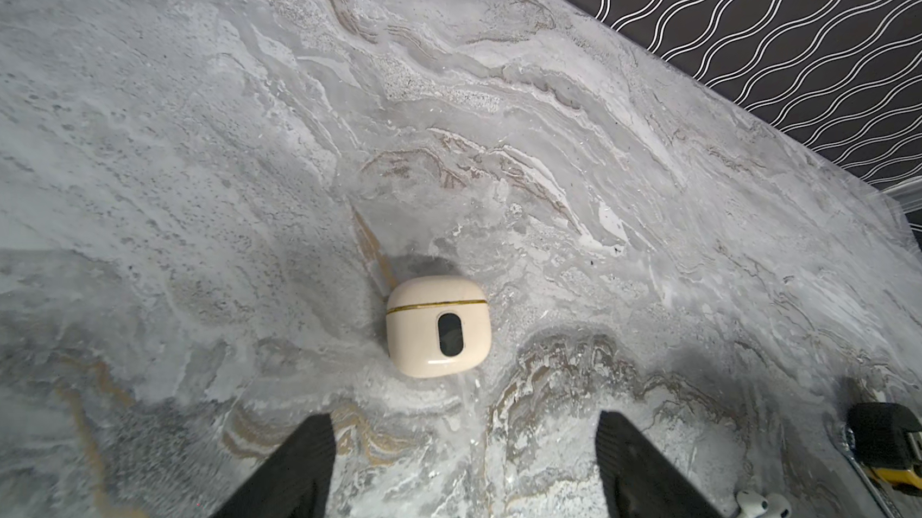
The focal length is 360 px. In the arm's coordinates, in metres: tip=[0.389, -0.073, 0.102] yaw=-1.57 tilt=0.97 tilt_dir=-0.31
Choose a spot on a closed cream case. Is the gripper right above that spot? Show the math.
Closed cream case: pixel (438, 326)
Going straight down, the gripper lands at: (383, 427)
Offset right in the image ≈ 0.017 m
Offset up in the image ≈ 0.041 m
Image right, in the arm's axes = (cos(yaw), sin(yaw)) = (cos(-1.57), sin(-1.57)) = (0.001, -1.000)
Image up, in the arm's axes = (-sin(yaw), cos(yaw)) = (1.000, 0.001)
Move = offset right × image right + offset up × image up = 0.017 × (0.001, -1.000) + 0.041 × (1.000, 0.001) = (0.041, -0.017) m
New position = tip + move = (0.389, -0.073) + (0.041, -0.017) = (0.430, -0.090) m
Distance to move = √(0.041² + (-0.017)²) = 0.044 m
Lined up (within 0.02 m)? 0.044 ≥ 0.02, so no
